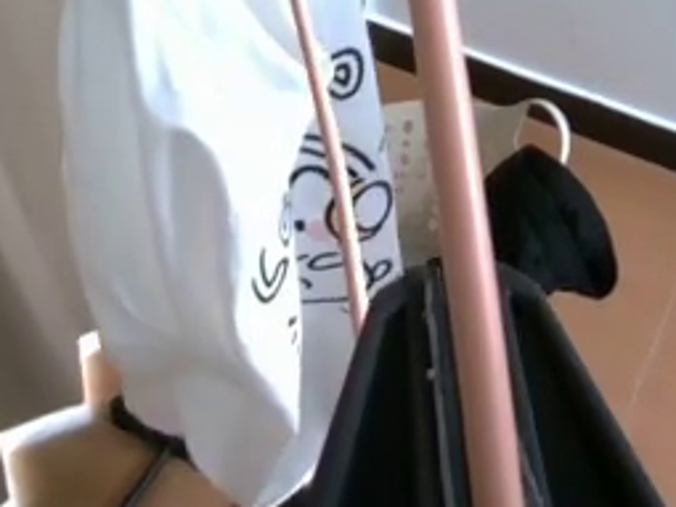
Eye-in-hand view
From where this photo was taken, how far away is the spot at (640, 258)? 1.50 meters
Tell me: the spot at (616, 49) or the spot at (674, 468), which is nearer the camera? the spot at (674, 468)
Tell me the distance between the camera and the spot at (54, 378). 1.22 meters
